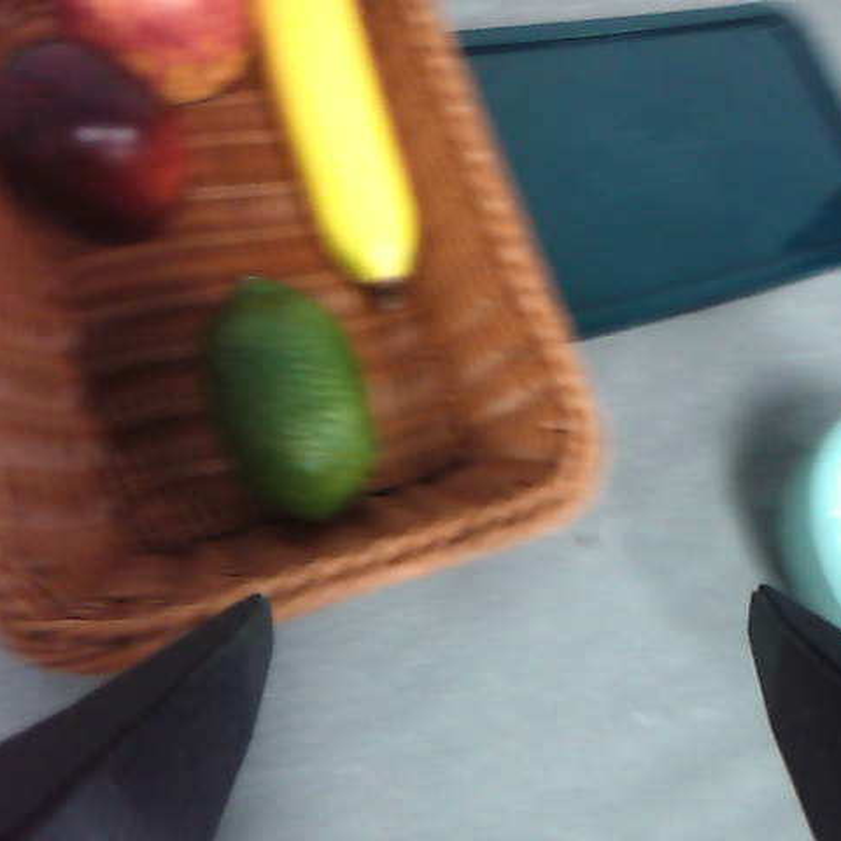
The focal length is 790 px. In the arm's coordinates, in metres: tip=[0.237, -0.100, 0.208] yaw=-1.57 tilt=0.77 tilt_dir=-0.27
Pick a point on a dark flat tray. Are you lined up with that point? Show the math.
Dark flat tray: at (675, 158)
Going straight down, the gripper lands at: (391, 684)
Gap right in the picture ≈ 0.129 m
Gap up in the picture ≈ 0.255 m
Picture right, in the arm's axes = (cos(yaw), sin(yaw)) = (cos(-1.57), sin(-1.57)) = (0.001, -1.000)
Picture up, in the arm's axes = (-sin(yaw), cos(yaw)) = (1.000, 0.001)
Move = gap right × picture right + gap up × picture up = 0.129 × (0.001, -1.000) + 0.255 × (1.000, 0.001) = (0.255, -0.129) m
Goal = tip + move = (0.237, -0.100) + (0.255, -0.129) = (0.492, -0.229) m
Distance to move = √(0.255² + (-0.129)²) = 0.286 m
Lined up (within 0.02 m)? 0.286 ≥ 0.02, so no
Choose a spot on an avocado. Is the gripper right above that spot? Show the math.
Avocado: at (291, 400)
Going straight down, the gripper lands at: (391, 684)
Gap right in the picture ≈ -0.043 m
Gap up in the picture ≈ 0.084 m
Picture right, in the arm's axes = (cos(yaw), sin(yaw)) = (cos(-1.57), sin(-1.57)) = (0.001, -1.000)
Picture up, in the arm's axes = (-sin(yaw), cos(yaw)) = (1.000, 0.001)
Move = gap right × picture right + gap up × picture up = -0.043 × (0.001, -1.000) + 0.084 × (1.000, 0.001) = (0.084, 0.043) m
Goal = tip + move = (0.237, -0.100) + (0.084, 0.043) = (0.321, -0.057) m
Distance to move = √(0.084² + 0.043²) = 0.094 m
Lined up (within 0.02 m)? 0.094 ≥ 0.02, so no
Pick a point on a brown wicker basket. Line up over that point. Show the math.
Brown wicker basket: at (519, 423)
Going straight down, the gripper lands at: (391, 684)
Gap right in the picture ≈ 0.040 m
Gap up in the picture ≈ 0.093 m
Picture right, in the arm's axes = (cos(yaw), sin(yaw)) = (cos(-1.57), sin(-1.57)) = (0.001, -1.000)
Picture up, in the arm's axes = (-sin(yaw), cos(yaw)) = (1.000, 0.001)
Move = gap right × picture right + gap up × picture up = 0.040 × (0.001, -1.000) + 0.093 × (1.000, 0.001) = (0.093, -0.040) m
Goal = tip + move = (0.237, -0.100) + (0.093, -0.040) = (0.330, -0.140) m
Distance to move = √(0.093² + (-0.040)²) = 0.101 m
Lined up before moving (within 0.02 m)? 0.101 ≥ 0.02, so no
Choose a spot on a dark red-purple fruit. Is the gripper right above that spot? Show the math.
Dark red-purple fruit: at (83, 135)
Going straight down, the gripper lands at: (391, 684)
Gap right in the picture ≈ -0.114 m
Gap up in the picture ≈ 0.161 m
Picture right, in the arm's axes = (cos(yaw), sin(yaw)) = (cos(-1.57), sin(-1.57)) = (0.001, -1.000)
Picture up, in the arm's axes = (-sin(yaw), cos(yaw)) = (1.000, 0.001)
Move = gap right × picture right + gap up × picture up = -0.114 × (0.001, -1.000) + 0.161 × (1.000, 0.001) = (0.161, 0.114) m
Goal = tip + move = (0.237, -0.100) + (0.161, 0.114) = (0.398, 0.014) m
Distance to move = √(0.161² + 0.114²) = 0.197 m
Lined up (within 0.02 m)? 0.197 ≥ 0.02, so no
